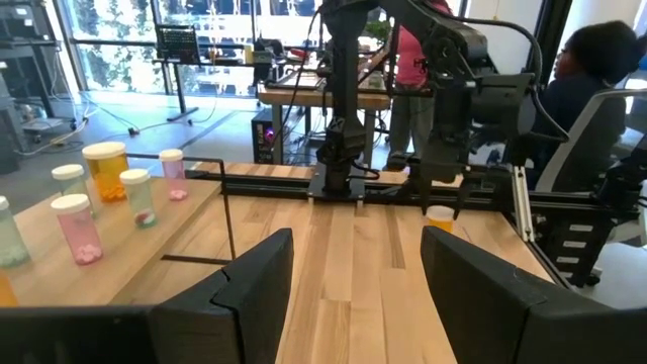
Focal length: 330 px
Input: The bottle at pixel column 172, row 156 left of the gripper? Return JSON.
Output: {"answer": true}
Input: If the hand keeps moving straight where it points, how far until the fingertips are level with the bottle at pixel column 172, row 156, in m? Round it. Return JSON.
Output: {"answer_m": 0.29}
